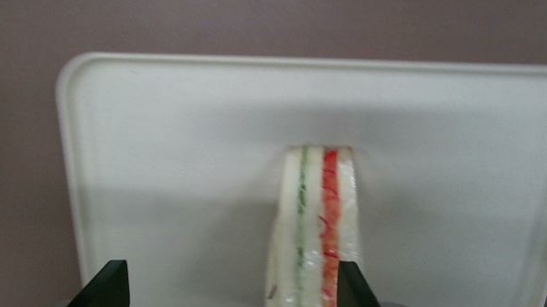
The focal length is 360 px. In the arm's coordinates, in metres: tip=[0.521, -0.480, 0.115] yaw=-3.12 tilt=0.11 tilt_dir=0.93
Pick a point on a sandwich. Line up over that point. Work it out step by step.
Sandwich: at (312, 258)
Going straight down, the gripper lands at: (256, 181)
Offset right in the image: about 0.039 m
Offset up in the image: about -0.029 m
Image right, in the arm's axes = (cos(yaw), sin(yaw)) = (cos(-3.12), sin(-3.12)) = (-1.000, -0.022)
Image up, in the arm's axes = (-sin(yaw), cos(yaw)) = (0.022, -1.000)
Move = offset right * image right + offset up * image up = 0.039 * (-1.000, -0.022) + (-0.029) * (0.022, -1.000) = (-0.040, 0.028) m
New position = tip + move = (0.521, -0.480) + (-0.040, 0.028) = (0.481, -0.452) m
Length of the move = sqrt((-0.040)^2 + 0.028^2) = 0.049 m
Lined up before the move (within 0.02 m)? 0.049 >= 0.02, so no
